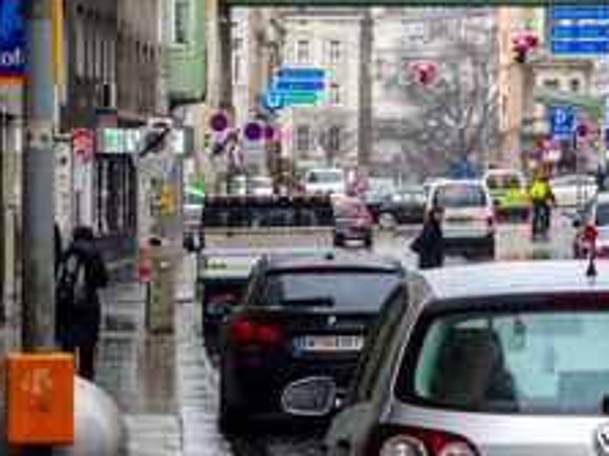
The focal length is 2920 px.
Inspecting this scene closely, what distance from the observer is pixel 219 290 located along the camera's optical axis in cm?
3908

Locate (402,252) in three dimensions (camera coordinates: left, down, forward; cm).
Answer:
(-234, 58, 6943)

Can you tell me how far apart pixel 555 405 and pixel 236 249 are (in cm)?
3068

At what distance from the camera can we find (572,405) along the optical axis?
9.02 meters

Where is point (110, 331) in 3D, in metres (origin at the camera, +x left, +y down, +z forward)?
(2.62, 1.40, 39.75)

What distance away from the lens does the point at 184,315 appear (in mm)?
45190

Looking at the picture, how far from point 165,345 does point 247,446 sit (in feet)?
47.3

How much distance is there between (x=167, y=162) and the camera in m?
46.0

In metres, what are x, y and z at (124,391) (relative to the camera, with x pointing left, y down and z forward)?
(1.72, 1.57, 28.06)

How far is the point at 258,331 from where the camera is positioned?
23.7 meters

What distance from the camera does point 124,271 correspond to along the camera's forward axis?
220 feet

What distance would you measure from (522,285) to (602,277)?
310mm

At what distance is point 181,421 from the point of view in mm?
24401

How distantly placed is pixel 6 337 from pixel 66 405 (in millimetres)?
29446

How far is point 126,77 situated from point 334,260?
174 feet

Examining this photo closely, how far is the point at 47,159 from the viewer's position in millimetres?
8397

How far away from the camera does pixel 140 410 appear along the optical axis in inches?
1006

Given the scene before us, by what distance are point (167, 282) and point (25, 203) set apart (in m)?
29.7
